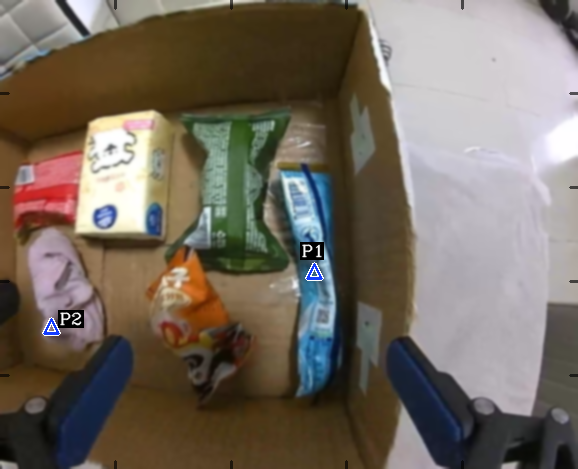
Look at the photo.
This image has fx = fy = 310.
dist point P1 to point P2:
8 inches
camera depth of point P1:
8 inches
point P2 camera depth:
7 inches
